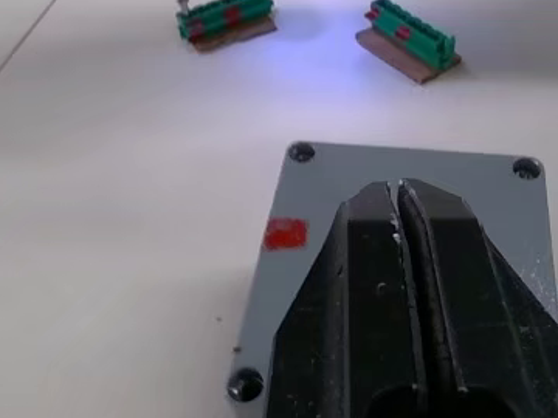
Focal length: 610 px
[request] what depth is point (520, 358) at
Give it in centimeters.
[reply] 6.0 centimeters
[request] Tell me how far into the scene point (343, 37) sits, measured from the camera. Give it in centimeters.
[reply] 28.6 centimeters
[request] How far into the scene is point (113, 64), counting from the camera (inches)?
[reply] 11.3 inches
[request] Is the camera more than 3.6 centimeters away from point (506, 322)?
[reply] Yes
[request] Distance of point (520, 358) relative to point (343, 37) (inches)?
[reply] 9.7 inches
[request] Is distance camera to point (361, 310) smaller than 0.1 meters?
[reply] Yes
